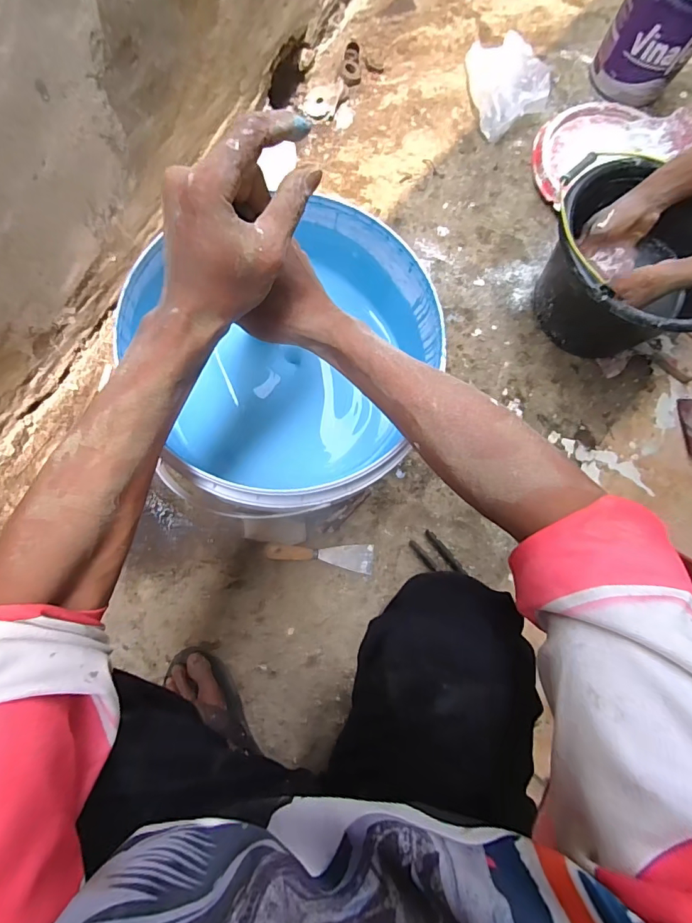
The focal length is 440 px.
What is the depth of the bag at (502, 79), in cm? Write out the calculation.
Edge pixels: (474, 42), (505, 133)
Actual size across the line of sight ≈ 19.6 cm
Apparent size = sqrt((505 - 474)^2 + (133 - 42)^2) = 96 px
Distance from the camera = focal length * actual size / apparent size = 440 * 19.6 / 96 = 89.8 cm
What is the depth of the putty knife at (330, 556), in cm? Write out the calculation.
Edge pixels: (265, 555), (373, 557)
Actual size across the line of sight ≈ 17.8 cm
Apparent size = sqrt((373 - 265)^2 + (557 - 555)^2) = 108 px
Distance from the camera = focal length * actual size / apparent size = 440 * 17.8 / 108 = 72.5 cm
